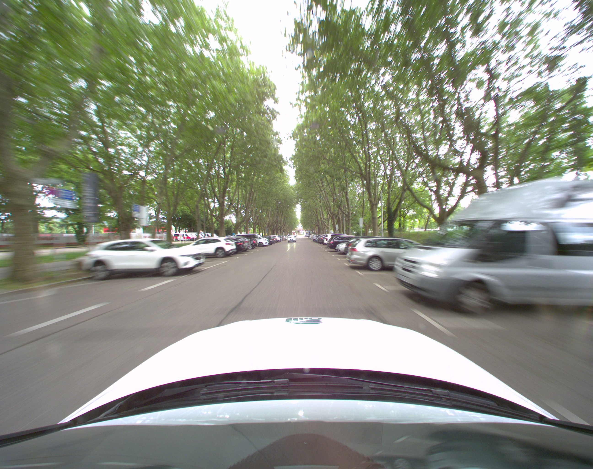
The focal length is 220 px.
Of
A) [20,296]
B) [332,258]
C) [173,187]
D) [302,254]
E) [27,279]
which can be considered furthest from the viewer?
[173,187]

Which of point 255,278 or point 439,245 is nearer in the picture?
point 439,245

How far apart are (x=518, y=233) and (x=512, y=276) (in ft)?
3.85

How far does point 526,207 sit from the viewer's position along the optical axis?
4.35 m

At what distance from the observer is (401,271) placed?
523cm

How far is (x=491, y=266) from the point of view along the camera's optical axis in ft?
14.0

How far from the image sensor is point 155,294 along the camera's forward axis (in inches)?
239

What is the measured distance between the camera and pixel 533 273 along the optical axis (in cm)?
419

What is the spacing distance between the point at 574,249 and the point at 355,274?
538 centimetres

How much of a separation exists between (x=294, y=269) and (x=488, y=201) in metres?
6.80

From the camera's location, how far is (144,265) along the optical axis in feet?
29.3

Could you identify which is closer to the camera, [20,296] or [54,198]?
[20,296]

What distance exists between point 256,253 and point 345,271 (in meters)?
11.7

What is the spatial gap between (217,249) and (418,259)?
15.1 metres

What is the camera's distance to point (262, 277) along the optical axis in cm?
804

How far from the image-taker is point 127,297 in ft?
19.4

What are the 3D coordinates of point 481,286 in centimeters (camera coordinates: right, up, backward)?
(342, -98, -419)

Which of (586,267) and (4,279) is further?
(4,279)

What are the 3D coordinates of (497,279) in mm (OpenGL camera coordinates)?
(3739, -875, -4223)

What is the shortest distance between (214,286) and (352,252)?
5752mm

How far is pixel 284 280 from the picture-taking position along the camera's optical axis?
742 cm

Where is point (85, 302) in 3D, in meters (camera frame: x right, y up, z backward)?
(-5.42, -1.73, -5.59)

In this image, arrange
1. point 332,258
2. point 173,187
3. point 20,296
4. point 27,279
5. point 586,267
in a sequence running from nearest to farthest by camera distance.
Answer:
point 586,267
point 20,296
point 27,279
point 332,258
point 173,187
